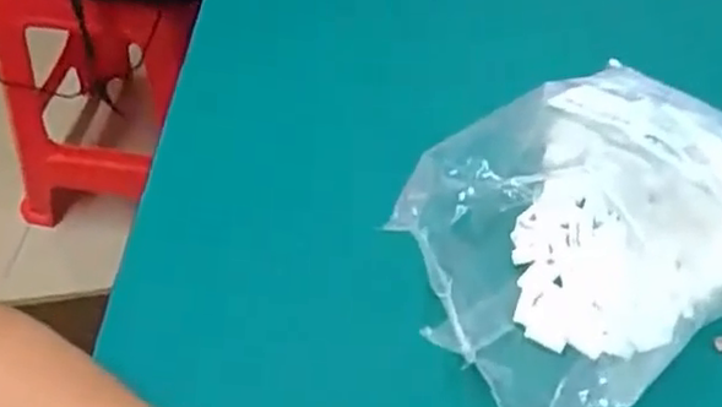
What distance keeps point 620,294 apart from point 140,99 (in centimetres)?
90.3

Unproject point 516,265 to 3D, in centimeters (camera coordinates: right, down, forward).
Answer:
(8.3, 3.3, 42.4)

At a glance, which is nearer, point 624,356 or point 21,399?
point 21,399

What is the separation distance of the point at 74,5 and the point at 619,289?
0.88m

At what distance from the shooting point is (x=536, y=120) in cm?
38.3

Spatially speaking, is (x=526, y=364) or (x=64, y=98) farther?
(x=64, y=98)

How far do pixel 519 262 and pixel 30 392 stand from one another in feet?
0.78

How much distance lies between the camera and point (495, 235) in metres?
0.43

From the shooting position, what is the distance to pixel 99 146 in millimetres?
1258

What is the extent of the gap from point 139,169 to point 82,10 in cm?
28.9

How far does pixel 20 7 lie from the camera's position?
1.11 metres

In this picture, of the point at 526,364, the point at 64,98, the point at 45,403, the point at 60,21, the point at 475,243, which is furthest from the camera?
the point at 64,98

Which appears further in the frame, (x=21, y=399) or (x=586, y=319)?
(x=586, y=319)

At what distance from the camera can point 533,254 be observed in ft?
1.39

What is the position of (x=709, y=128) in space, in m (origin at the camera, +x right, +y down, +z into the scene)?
(0.192, -0.041, 0.430)

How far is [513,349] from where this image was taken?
38.8cm

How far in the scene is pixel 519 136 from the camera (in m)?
0.38

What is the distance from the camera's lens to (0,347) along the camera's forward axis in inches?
13.01

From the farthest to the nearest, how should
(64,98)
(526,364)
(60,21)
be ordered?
(64,98) > (60,21) > (526,364)

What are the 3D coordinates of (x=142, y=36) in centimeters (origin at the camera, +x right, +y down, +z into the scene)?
(-28.9, -22.3, 107.5)

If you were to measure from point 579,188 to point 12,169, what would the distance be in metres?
1.90

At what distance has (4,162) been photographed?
205.9 centimetres
